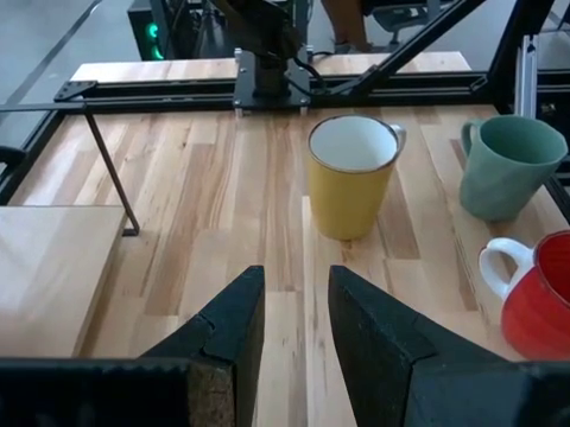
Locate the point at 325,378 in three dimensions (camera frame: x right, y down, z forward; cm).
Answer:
(3.7, 15.3, 35.4)

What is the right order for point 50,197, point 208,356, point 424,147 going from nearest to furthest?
point 208,356 → point 50,197 → point 424,147

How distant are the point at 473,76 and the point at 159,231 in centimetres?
57.1

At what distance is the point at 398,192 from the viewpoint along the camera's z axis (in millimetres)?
514

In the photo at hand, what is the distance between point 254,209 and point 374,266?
16.6 cm

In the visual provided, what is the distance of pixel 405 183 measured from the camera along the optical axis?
0.526 meters

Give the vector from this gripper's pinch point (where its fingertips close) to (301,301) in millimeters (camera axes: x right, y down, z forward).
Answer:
(12, 74, 298)

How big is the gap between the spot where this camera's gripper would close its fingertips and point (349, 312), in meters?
0.025

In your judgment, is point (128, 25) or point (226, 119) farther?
point (128, 25)

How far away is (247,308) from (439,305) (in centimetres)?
37.4

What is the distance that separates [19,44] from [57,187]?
335.7 centimetres

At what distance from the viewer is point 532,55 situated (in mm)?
568

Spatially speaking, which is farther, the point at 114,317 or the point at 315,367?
the point at 114,317

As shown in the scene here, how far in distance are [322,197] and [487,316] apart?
8.07 inches

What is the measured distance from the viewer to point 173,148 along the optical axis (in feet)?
1.931

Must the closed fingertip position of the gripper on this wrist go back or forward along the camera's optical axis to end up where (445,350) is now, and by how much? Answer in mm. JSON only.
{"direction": "back", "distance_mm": 47}

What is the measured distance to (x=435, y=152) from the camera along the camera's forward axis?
1.868ft

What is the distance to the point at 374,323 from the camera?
7.4cm

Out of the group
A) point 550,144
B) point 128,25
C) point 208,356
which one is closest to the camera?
point 208,356

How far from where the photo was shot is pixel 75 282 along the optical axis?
372mm

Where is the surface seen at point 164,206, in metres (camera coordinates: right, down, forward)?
(-0.161, -0.009, 0.505)

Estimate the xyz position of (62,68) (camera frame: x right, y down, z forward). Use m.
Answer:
(-1.615, -1.055, 2.698)

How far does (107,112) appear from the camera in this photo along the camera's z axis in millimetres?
657

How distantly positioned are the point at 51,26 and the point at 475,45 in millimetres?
3344

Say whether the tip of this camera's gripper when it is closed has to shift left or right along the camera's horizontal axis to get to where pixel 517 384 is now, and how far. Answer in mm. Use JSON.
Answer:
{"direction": "right", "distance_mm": 19}

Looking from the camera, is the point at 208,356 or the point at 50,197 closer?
the point at 208,356

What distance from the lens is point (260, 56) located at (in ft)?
1.934
